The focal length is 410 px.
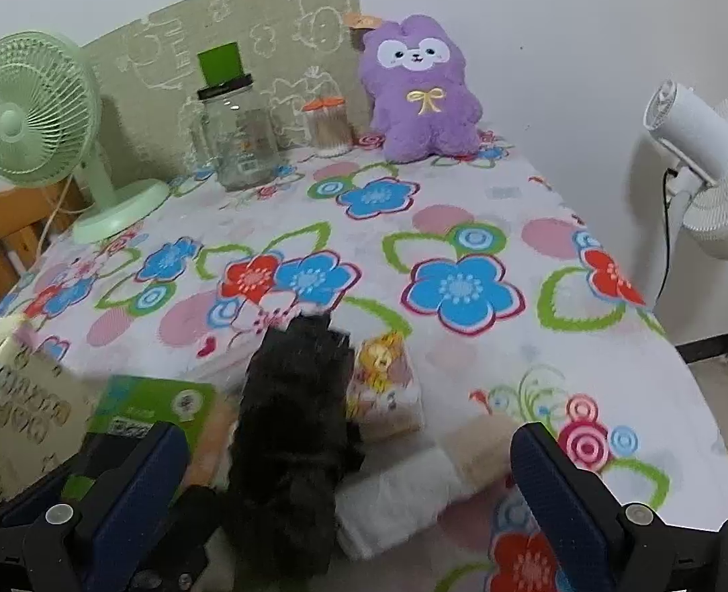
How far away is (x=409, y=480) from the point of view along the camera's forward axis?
15.7 cm

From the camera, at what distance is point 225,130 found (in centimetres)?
45.7

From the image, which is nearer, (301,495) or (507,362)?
(301,495)

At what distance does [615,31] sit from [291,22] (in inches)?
20.20

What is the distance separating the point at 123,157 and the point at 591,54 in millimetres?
801

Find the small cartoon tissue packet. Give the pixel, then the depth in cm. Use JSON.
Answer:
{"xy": [385, 388], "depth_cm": 18.7}

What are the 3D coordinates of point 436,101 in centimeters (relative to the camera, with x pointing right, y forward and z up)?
(8.7, 44.5, 22.9)

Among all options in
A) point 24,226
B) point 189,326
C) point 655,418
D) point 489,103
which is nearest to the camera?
point 655,418

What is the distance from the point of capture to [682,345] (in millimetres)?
925

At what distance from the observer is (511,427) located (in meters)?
0.169

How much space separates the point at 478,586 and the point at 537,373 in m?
0.118

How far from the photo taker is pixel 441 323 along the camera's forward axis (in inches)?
9.97

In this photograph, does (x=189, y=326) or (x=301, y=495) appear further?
(x=189, y=326)

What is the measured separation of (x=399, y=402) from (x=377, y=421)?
0.013m

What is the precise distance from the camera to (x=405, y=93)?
450 millimetres

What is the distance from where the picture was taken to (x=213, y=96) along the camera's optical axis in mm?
429

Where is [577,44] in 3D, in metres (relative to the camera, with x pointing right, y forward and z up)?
(0.340, 0.500, 0.399)

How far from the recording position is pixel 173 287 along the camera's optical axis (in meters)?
0.345
